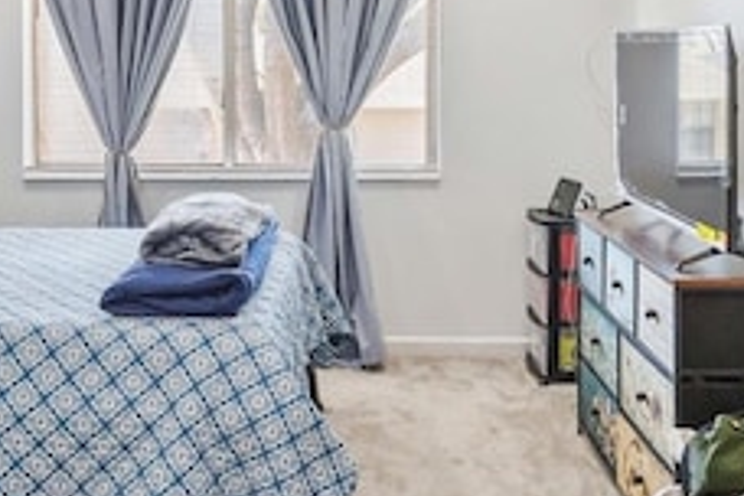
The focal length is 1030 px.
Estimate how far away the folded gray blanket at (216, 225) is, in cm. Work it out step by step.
Edge pixels: (147, 225), (264, 232)
Actual size ≈ 32.5 cm
Apparent size = √((264 − 147)² + (232 − 225)²) = 117 px
Depth = focal length × actual size / apparent size = 1030 × 32.5 / 117 = 286.1 cm
